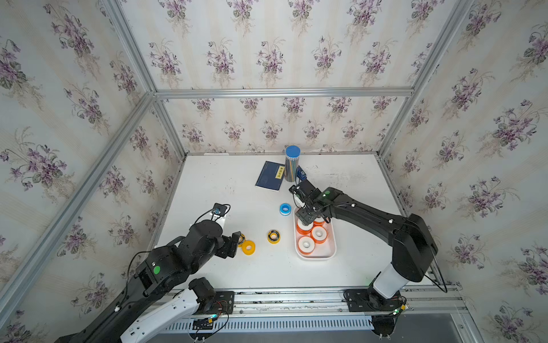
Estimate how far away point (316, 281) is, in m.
0.798
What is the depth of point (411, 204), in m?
1.034
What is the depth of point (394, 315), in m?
0.720
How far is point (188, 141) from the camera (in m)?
1.198
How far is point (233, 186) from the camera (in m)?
1.089
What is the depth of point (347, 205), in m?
0.564
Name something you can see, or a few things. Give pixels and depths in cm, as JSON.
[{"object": "plain yellow tape roll", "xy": [248, 247], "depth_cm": 88.3}, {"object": "aluminium mounting rail", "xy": [420, 301], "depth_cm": 78.4}, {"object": "striped cylinder with blue lid", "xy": [292, 152], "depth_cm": 97.3}, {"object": "dark blue book", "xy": [271, 177], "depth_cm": 110.7}]
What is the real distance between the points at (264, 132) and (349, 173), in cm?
52.2
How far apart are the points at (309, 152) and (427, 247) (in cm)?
86.6
